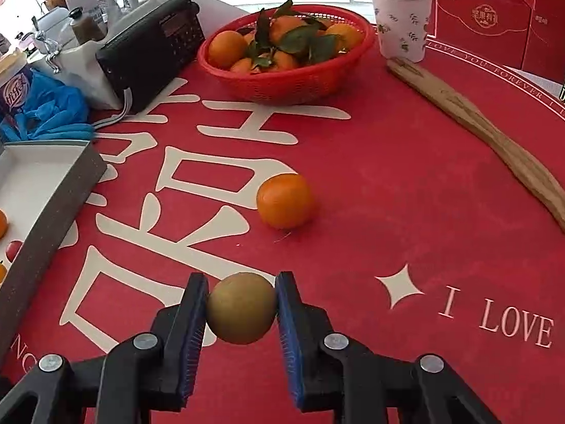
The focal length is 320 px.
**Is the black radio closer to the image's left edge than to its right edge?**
yes

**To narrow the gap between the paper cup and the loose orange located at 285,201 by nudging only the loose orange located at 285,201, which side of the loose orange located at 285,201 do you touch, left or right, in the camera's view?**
left

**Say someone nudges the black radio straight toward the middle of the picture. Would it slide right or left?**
right

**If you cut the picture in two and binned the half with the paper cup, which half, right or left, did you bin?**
right

